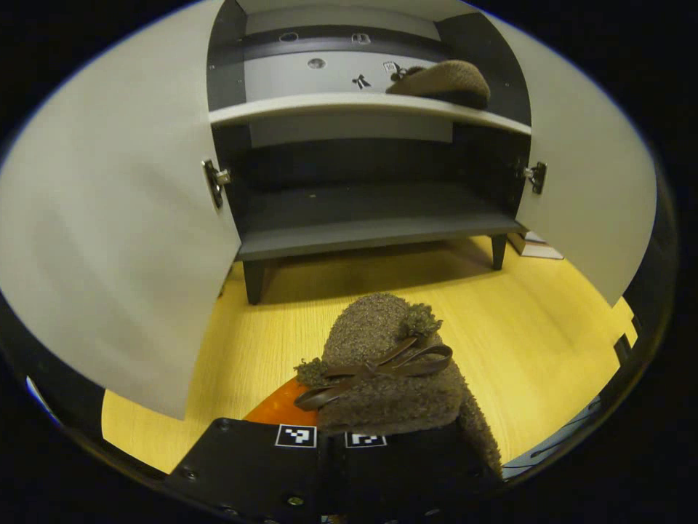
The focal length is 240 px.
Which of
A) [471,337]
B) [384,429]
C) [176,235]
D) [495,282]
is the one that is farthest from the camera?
[495,282]

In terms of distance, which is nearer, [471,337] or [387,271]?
[471,337]

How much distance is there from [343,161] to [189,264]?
43.0 cm

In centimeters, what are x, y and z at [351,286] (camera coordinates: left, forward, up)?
(-0.4, 37.6, -4.5)

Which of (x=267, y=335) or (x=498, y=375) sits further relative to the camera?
(x=267, y=335)

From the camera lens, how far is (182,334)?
0.421 ft

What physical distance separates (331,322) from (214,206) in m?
0.228

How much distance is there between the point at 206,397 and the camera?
0.670 feet

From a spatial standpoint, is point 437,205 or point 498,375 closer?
point 498,375

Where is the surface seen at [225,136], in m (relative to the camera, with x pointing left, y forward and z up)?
(0.159, 0.232, 0.190)

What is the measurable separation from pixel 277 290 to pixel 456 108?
1.312 feet

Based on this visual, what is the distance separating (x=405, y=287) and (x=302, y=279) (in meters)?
0.173

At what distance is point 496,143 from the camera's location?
310 millimetres

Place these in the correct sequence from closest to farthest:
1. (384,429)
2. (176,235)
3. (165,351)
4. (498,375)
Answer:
(384,429), (165,351), (176,235), (498,375)

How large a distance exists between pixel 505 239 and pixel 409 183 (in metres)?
0.244

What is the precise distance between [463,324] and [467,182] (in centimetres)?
35.8

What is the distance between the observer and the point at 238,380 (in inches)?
9.17

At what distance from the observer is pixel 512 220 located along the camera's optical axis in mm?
319

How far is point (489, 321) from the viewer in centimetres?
29.1

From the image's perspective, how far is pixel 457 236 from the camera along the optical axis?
297 millimetres

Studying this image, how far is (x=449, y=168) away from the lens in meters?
0.511

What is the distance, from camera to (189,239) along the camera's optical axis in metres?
0.156

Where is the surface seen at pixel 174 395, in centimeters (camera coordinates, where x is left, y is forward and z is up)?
(11.4, 9.5, -10.0)
